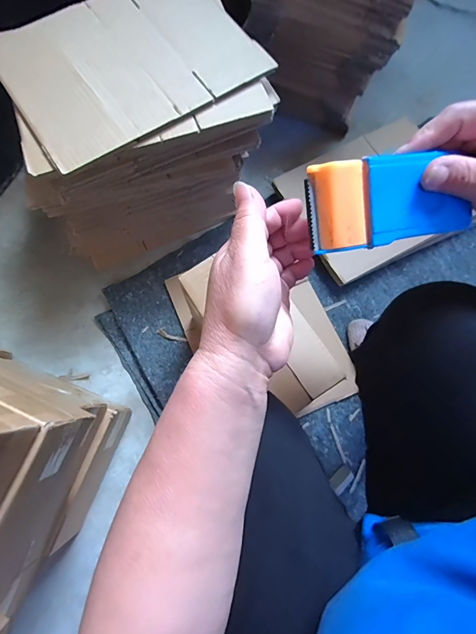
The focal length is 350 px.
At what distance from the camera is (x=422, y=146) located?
25.2 centimetres

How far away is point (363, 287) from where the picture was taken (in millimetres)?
786

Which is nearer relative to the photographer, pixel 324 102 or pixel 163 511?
pixel 163 511

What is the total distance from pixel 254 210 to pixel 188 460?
0.16 m

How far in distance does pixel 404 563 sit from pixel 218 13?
2.563 ft

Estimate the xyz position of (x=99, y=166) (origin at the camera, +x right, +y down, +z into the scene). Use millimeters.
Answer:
(-206, -226, 515)

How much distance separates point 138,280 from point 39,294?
0.736 ft

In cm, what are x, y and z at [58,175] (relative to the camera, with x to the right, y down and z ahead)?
(-26.1, -20.7, 50.1)

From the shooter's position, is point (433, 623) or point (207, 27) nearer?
point (433, 623)

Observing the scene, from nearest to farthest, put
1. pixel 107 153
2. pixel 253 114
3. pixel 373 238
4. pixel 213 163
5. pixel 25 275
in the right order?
1. pixel 373 238
2. pixel 107 153
3. pixel 253 114
4. pixel 213 163
5. pixel 25 275

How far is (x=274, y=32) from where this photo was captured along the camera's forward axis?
0.72 meters

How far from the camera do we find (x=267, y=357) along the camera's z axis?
23.4 cm

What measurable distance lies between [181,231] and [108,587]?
71.4 centimetres

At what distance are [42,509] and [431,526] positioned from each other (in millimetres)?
465

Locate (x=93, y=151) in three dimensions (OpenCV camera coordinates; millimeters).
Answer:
(-208, -238, 494)

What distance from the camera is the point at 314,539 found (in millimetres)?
315

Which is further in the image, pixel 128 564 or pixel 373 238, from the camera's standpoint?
pixel 373 238

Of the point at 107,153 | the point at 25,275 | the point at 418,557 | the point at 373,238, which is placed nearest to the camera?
the point at 373,238

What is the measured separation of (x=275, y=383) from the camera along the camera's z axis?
0.48 meters

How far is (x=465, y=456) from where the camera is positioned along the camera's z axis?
13.60 inches

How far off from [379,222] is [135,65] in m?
0.52

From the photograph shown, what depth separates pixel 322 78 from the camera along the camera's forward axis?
0.78 m

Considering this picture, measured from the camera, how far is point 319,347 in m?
0.51
